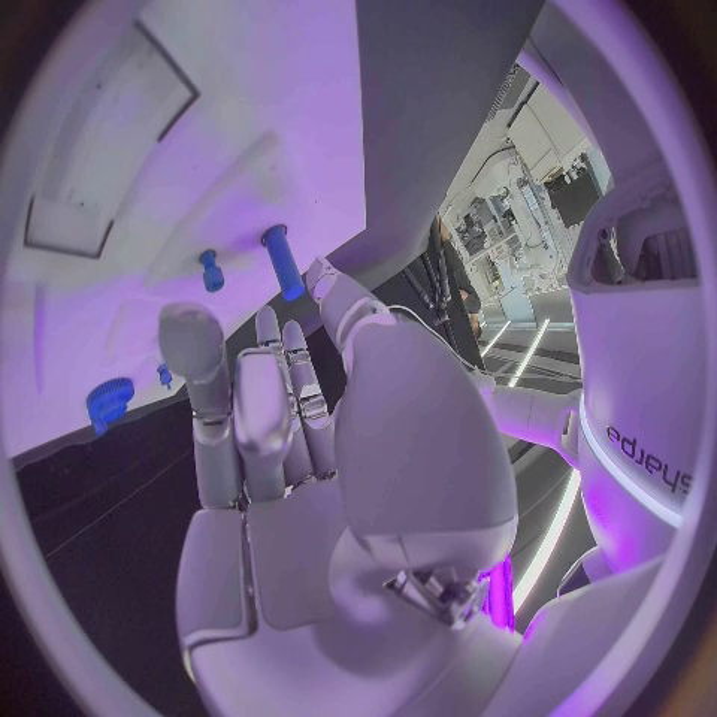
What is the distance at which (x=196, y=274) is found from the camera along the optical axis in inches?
4.47

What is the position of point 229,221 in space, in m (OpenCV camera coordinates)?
(-0.074, -0.066, 0.099)

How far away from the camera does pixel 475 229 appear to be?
2783 mm

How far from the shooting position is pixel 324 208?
0.152m

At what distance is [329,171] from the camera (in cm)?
11.7

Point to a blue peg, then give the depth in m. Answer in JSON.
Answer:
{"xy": [281, 259], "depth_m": 0.129}

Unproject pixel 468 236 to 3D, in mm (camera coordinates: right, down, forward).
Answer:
(1994, -1646, 2861)

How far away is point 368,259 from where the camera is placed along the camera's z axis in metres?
0.344

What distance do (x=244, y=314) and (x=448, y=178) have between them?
0.302m

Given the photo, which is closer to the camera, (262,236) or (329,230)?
(262,236)

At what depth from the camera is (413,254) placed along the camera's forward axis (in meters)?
0.529

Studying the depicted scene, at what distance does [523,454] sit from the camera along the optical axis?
2624 millimetres

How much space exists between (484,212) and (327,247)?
149.21 inches

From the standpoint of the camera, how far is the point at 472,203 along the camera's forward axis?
8.717ft

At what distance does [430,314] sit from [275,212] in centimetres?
61.4

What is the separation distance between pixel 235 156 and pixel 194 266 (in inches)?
2.72

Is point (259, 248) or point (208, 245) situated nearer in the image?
point (208, 245)

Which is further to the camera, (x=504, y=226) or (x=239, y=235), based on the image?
(x=504, y=226)

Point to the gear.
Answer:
(108, 405)
